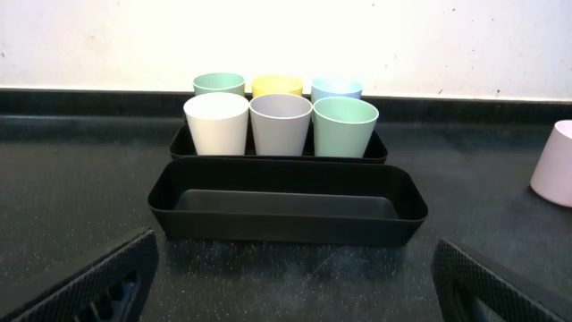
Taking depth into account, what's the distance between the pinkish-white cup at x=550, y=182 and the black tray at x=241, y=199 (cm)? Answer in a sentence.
The direct distance between the pinkish-white cup at x=550, y=182 and the black tray at x=241, y=199 works out to 37.9 cm.
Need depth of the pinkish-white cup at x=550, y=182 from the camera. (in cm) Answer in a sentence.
The range from the camera to the pinkish-white cup at x=550, y=182 is 35.3 cm.
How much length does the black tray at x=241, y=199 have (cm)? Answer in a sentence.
The physical length of the black tray at x=241, y=199 comes to roughly 27.1 cm.
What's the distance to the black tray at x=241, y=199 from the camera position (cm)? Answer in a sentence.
The black tray at x=241, y=199 is at a depth of 33.8 cm.
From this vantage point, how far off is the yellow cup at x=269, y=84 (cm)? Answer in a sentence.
Seen from the camera, the yellow cup at x=269, y=84 lies at a depth of 41.9 cm.
